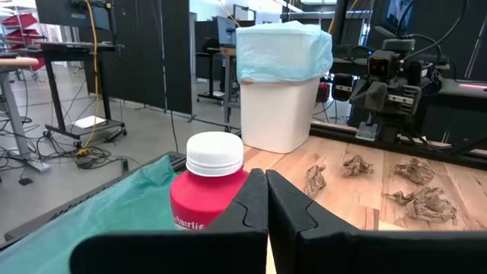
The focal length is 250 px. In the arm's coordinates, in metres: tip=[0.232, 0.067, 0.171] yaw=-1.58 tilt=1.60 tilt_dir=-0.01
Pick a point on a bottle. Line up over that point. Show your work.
Bottle: at (210, 183)
Going straight down, the gripper lands: below the image
Gap right in the image ≈ -0.032 m
Gap up in the image ≈ 0.049 m
Image right, in the arm's axes = (cos(yaw), sin(yaw)) = (cos(-1.58), sin(-1.58)) = (-0.009, -1.000)
Image up, in the arm's axes = (-sin(yaw), cos(yaw)) = (1.000, -0.009)
Move = gap right * image right + gap up * image up = -0.032 * (-0.009, -1.000) + 0.049 * (1.000, -0.009) = (0.049, 0.032) m
New position = tip + move = (0.232, 0.067) + (0.049, 0.032) = (0.281, 0.099) m
Distance to move = sqrt(0.049^2 + 0.032^2) = 0.059 m
Lined up before moving (within 0.02 m)? 0.059 >= 0.02, so no
